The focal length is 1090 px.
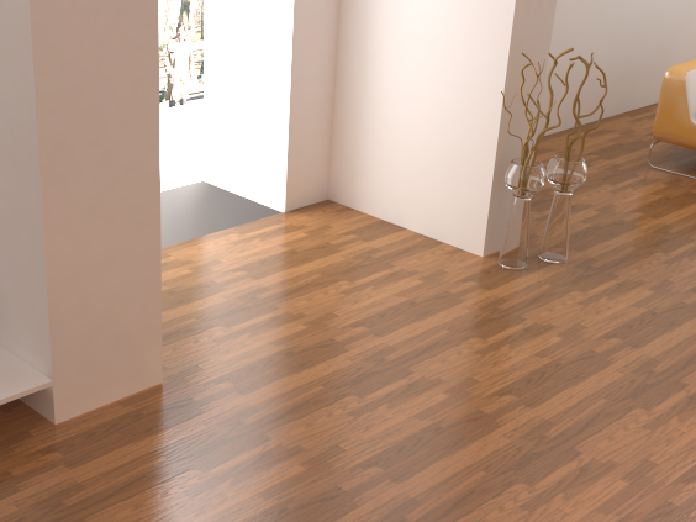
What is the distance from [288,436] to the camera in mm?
3993

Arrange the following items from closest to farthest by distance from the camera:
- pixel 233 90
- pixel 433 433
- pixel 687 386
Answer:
pixel 433 433
pixel 687 386
pixel 233 90

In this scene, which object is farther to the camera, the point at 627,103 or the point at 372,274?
the point at 627,103

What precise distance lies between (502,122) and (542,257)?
0.75 metres

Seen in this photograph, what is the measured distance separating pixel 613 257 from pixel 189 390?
2.63 meters

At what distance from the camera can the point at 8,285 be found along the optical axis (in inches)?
155

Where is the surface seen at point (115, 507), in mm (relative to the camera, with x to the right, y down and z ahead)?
(-761, 808, 3509)

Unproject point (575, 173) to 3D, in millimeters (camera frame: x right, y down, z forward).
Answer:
(1122, -429, 5523)

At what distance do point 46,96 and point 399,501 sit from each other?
5.80 ft

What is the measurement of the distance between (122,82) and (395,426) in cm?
160

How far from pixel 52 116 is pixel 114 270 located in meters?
0.65

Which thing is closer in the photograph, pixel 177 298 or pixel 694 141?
pixel 177 298

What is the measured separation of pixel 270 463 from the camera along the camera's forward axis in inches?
150

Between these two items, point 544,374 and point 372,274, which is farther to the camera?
point 372,274

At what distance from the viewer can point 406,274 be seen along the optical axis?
5469mm

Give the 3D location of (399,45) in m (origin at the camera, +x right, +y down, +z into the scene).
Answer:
(0.26, -1.12, 5.80)

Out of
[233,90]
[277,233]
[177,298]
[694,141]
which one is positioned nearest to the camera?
[177,298]

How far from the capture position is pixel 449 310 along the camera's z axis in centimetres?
511

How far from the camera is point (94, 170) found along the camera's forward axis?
3744 millimetres

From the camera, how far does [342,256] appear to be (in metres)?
5.64

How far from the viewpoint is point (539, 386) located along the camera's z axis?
14.7 feet

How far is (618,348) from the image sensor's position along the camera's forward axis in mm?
4851

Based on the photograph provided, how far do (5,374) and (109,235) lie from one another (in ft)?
2.10
